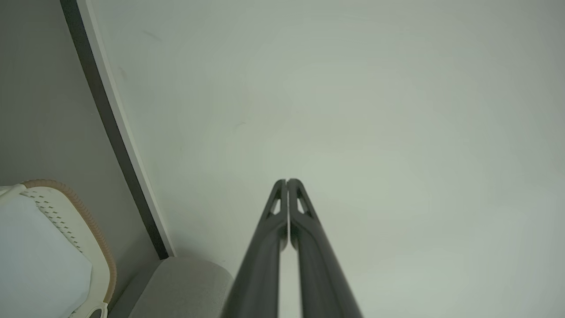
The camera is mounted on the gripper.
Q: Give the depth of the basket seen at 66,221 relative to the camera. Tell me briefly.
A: Maybe 37.7 centimetres.
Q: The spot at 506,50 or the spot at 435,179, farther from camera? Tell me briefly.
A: The spot at 435,179, I'd say.
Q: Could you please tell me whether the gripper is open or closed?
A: The gripper is closed, with its fingertips together.
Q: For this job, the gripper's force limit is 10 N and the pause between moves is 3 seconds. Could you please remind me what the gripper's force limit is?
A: The gripper's force limit is 10 N.
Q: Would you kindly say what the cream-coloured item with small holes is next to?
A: A rounded grey object
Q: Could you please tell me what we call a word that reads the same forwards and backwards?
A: A palindrome
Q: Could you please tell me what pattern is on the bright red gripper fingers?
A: The gripper fingers are actually dark grey rather than red, and they show no clear pattern.
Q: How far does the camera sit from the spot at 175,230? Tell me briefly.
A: It's 77.6 centimetres away.
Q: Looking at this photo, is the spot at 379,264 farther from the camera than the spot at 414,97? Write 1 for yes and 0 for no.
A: 1
